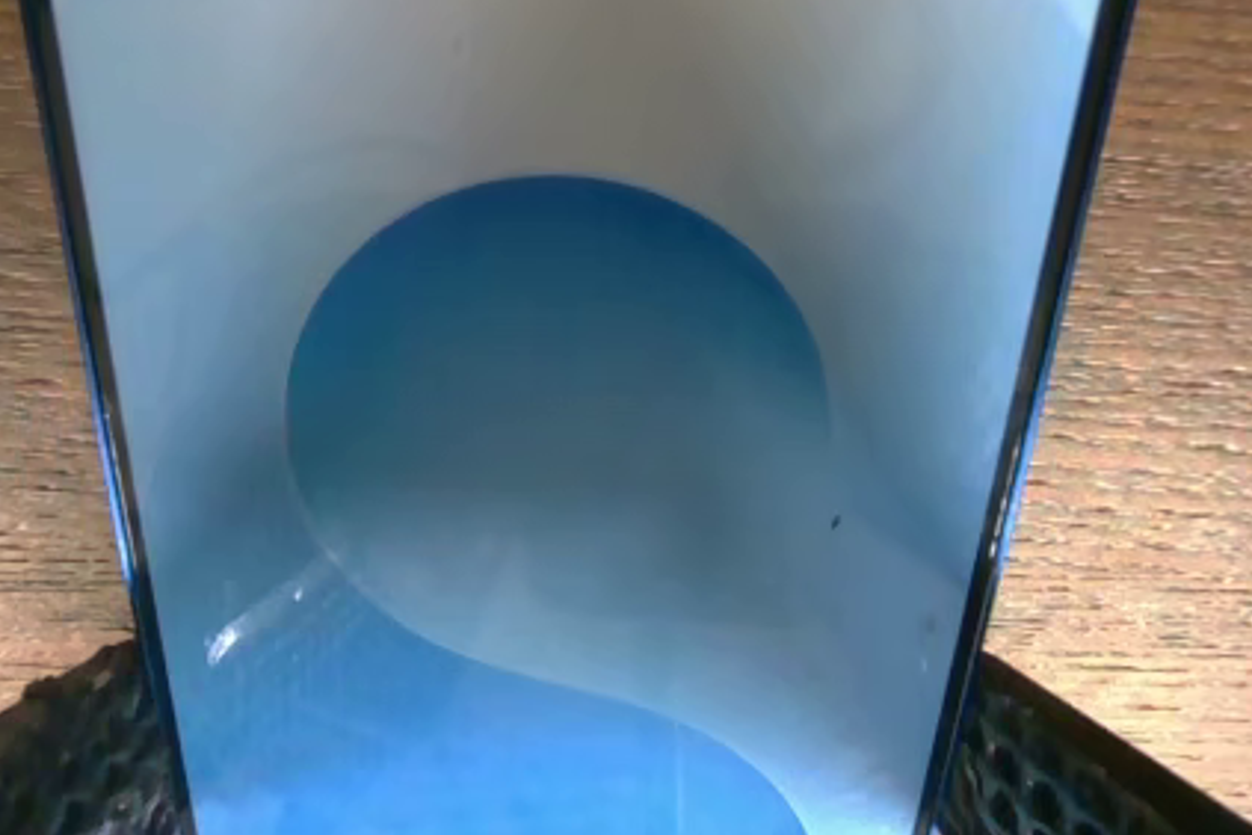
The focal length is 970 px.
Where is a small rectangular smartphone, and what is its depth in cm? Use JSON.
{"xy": [572, 119], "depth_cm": 6.8}
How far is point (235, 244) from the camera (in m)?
0.069
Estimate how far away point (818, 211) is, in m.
0.070
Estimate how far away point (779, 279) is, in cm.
7.2
